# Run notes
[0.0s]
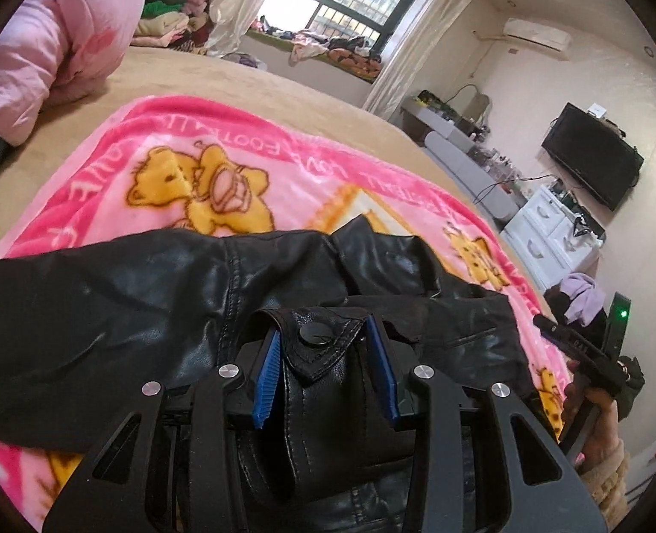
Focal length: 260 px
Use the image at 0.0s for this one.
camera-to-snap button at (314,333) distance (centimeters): 11.1
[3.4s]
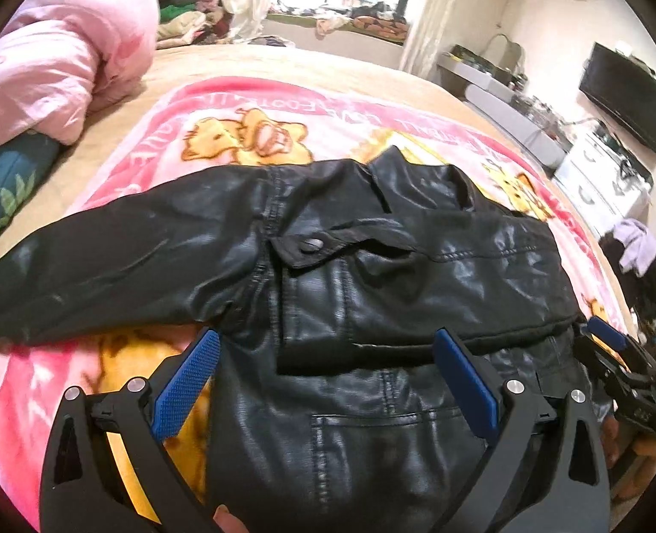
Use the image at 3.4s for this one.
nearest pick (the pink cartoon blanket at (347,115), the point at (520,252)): point at (520,252)
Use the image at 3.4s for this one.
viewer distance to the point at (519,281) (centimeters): 24.9
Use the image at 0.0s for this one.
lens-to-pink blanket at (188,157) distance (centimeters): 31.9
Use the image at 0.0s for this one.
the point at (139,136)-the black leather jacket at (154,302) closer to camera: black leather jacket at (154,302)
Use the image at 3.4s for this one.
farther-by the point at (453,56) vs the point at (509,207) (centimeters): 142.7
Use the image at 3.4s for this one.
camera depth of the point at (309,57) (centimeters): 97.3
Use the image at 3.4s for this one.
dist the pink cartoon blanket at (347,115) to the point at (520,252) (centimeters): 42.2
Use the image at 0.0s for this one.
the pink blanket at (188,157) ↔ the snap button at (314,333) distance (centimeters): 34.0
